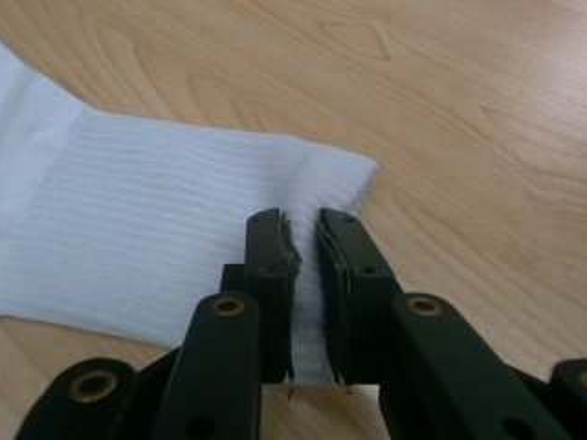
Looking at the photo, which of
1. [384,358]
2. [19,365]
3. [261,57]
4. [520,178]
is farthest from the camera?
[261,57]

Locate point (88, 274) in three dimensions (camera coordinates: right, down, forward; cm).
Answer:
(-4.9, 1.3, 9.3)

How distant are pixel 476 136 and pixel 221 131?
0.08 metres

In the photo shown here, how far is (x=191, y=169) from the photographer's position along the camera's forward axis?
0.11 metres

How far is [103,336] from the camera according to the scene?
0.09 m

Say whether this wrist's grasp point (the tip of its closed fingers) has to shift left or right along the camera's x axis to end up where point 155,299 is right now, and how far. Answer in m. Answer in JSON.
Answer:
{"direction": "left", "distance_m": 0.033}

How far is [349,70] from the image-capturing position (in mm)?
148

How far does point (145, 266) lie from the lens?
0.308ft

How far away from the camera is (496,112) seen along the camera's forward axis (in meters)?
0.14

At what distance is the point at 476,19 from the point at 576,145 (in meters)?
0.06

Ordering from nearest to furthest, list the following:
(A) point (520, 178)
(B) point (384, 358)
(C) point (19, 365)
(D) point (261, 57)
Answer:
(B) point (384, 358) → (C) point (19, 365) → (A) point (520, 178) → (D) point (261, 57)

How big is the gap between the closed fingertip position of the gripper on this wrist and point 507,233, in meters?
0.06

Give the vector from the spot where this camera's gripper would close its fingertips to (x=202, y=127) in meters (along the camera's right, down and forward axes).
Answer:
(-0.032, -0.038, 0.020)

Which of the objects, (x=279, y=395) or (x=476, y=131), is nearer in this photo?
(x=279, y=395)

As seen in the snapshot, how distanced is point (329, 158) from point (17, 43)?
14.2 cm

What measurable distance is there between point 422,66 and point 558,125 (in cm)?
4.9

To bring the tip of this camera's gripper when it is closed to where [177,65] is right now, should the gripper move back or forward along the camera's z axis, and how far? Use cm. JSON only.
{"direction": "forward", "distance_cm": 3.7}

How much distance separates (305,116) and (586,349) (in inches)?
4.11

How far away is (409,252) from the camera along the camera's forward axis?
119 mm

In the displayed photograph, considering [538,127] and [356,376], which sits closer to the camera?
[356,376]

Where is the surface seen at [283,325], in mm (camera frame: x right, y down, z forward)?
(-2, 20, 74)

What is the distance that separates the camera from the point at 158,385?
6.2 centimetres

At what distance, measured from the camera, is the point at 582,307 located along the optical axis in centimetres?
11.3

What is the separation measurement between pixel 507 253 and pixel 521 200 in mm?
19

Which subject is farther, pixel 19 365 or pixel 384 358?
pixel 19 365

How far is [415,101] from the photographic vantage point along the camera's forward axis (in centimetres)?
14.2

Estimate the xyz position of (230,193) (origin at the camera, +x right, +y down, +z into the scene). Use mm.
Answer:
(-17, -7, 105)
